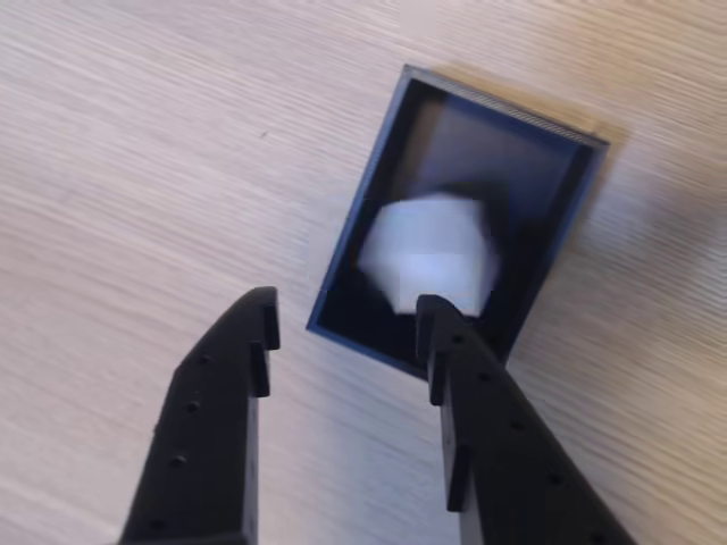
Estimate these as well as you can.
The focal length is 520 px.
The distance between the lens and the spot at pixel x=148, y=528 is 5.9 cm.
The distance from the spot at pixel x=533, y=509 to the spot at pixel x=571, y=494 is 0.7 cm.
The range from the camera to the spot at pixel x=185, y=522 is 6.0 cm.
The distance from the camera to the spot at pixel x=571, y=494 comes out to 6.4 cm.
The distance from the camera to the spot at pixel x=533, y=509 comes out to 6.2 cm.
